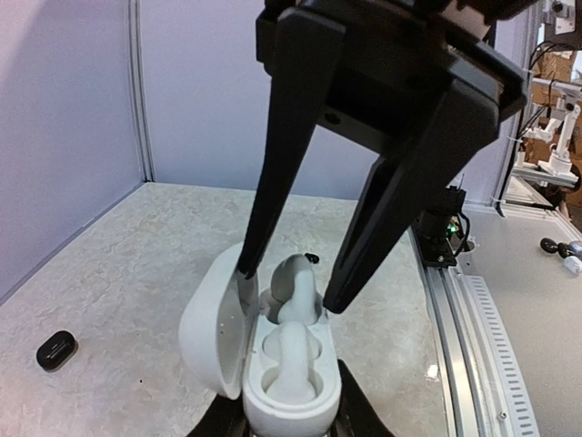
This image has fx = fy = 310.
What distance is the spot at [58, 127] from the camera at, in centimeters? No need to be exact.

53 cm

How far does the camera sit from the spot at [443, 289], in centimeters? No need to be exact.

47 cm

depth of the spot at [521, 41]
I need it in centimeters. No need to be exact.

53 cm

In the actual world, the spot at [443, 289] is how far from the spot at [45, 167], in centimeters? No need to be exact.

80 cm

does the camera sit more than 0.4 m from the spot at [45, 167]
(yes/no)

Yes

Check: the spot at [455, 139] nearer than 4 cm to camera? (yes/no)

No

